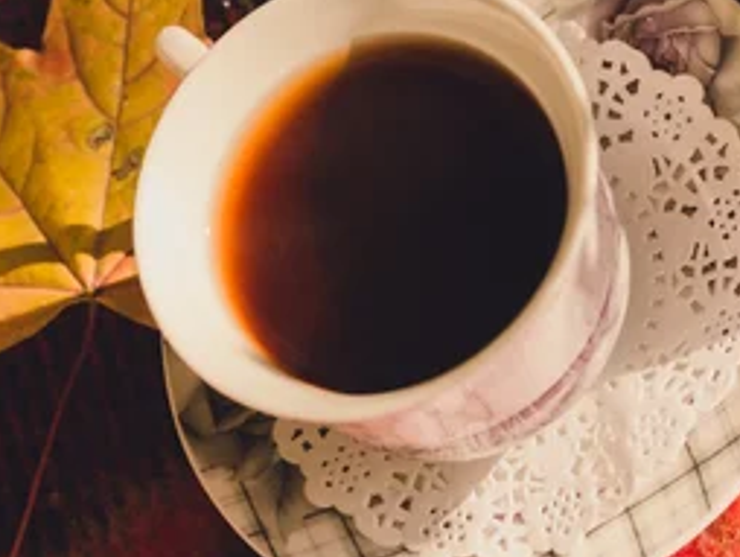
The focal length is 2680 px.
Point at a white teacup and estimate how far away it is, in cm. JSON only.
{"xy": [205, 158], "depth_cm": 51.2}
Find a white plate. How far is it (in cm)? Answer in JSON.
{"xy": [712, 444], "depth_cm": 53.8}
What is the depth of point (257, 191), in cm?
52.2
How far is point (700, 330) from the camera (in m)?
0.54
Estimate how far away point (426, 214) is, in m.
0.52
